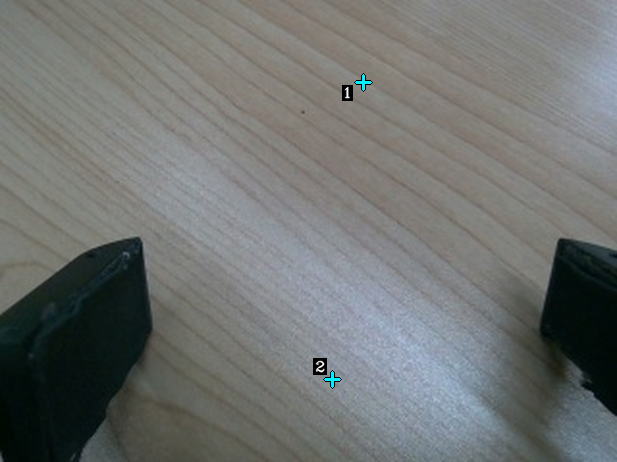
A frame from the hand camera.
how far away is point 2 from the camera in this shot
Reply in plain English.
About 3.6 inches.
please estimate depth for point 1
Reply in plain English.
I'd estimate 5.2 inches.
